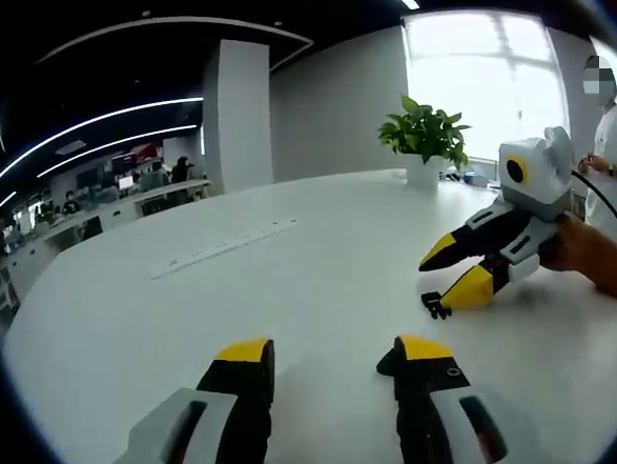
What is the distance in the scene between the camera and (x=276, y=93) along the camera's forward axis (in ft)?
10.06

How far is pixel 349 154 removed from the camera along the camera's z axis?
99.70 inches

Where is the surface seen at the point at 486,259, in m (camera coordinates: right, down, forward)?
(0.151, 0.023, 0.144)

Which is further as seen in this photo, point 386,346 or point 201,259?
point 201,259

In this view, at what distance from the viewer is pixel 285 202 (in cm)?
60.0

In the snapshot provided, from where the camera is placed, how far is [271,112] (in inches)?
129.23

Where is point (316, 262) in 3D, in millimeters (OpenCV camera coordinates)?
(10, 37, 266)

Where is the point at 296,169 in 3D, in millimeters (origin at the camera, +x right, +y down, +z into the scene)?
(-182, -930, 3252)

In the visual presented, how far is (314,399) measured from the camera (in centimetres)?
10.4

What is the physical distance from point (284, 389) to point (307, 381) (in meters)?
0.02

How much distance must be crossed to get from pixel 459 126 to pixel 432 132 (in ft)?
0.44

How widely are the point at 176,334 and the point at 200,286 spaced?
0.08 meters

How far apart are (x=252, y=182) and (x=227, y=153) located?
1.505 feet

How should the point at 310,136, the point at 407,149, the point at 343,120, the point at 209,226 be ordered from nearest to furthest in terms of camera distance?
the point at 209,226
the point at 407,149
the point at 343,120
the point at 310,136

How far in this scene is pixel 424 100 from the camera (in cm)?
178.6

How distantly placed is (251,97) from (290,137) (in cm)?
111.4

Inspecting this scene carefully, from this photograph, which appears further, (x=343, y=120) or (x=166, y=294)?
(x=343, y=120)

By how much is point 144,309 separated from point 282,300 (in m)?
0.16

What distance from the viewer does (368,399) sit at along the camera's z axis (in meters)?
0.10

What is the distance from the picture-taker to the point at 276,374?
124mm

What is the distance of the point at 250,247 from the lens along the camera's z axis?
12.83 inches

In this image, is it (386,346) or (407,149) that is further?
(407,149)

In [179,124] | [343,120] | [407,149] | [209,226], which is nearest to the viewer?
[209,226]
